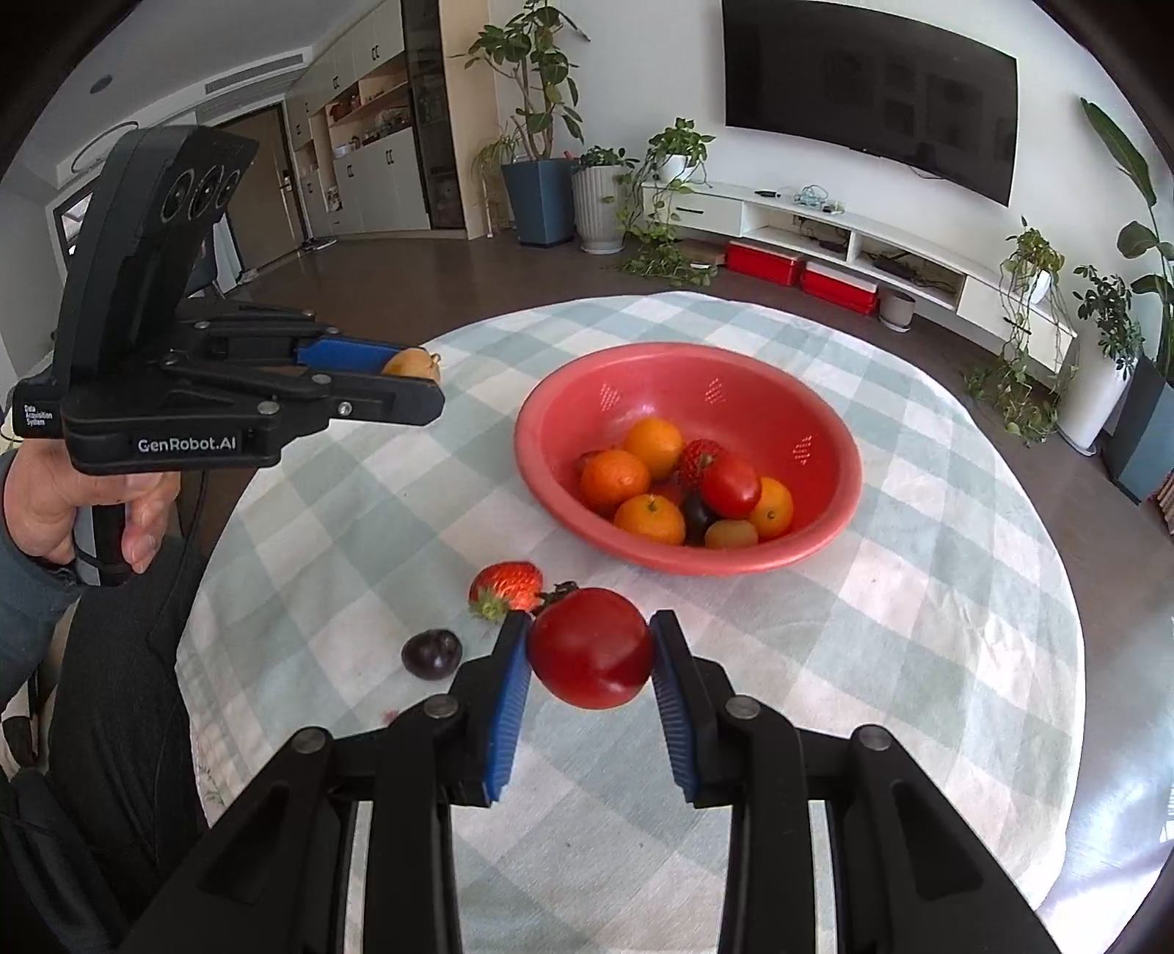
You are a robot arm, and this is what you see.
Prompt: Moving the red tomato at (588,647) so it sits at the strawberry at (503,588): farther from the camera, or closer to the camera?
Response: farther

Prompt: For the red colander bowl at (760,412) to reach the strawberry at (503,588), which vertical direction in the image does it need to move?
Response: down

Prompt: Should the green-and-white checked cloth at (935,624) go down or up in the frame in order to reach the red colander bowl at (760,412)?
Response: up

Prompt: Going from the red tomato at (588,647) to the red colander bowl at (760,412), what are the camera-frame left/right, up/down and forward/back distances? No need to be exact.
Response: right by 119 millimetres, up by 100 millimetres, forward by 190 millimetres

